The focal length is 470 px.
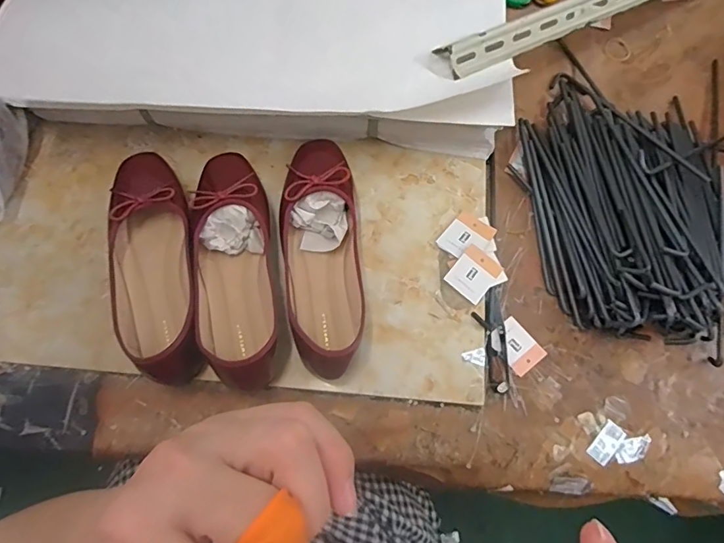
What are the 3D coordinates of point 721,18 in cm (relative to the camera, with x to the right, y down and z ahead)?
(48.9, -34.4, 64.1)

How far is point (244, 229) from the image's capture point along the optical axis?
1.604ft

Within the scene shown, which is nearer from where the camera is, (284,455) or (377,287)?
(284,455)

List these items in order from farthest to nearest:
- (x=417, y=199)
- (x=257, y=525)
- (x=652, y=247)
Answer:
(x=417, y=199)
(x=652, y=247)
(x=257, y=525)

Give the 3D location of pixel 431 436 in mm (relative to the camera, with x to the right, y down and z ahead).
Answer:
(67, 160, 458)

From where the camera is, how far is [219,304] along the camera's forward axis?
481 millimetres

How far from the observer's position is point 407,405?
0.467 meters

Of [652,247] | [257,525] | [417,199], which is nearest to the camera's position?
[257,525]

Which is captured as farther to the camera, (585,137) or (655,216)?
(585,137)

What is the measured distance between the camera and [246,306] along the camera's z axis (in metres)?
0.485

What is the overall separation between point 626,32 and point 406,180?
38.8 centimetres

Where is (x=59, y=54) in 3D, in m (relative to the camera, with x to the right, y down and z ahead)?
(-0.320, -0.229, 0.499)

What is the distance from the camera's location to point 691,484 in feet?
1.485

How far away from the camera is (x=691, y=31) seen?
637mm

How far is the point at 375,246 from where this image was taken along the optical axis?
51.7 cm

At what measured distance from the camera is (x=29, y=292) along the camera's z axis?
1.667ft

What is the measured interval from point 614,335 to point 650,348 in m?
0.040

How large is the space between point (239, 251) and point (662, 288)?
1.356 feet

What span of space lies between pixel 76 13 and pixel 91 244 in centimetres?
24.8

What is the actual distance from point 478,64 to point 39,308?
53.6 cm

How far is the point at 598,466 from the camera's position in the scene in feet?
1.478

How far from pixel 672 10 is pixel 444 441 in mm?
655
